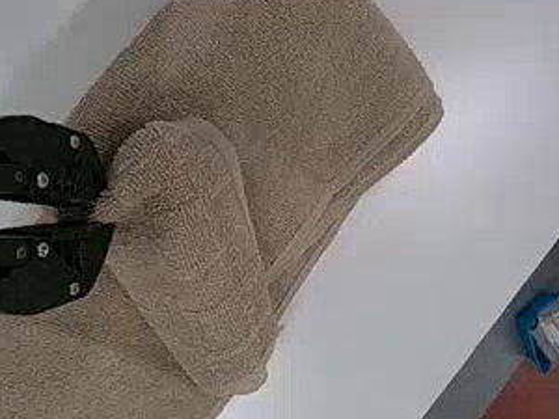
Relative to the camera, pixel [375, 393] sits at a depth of 13.9in.
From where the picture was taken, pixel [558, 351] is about 67.0in away.
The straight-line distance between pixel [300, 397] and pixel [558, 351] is 71.5in.
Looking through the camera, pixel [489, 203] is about 14.1in away.
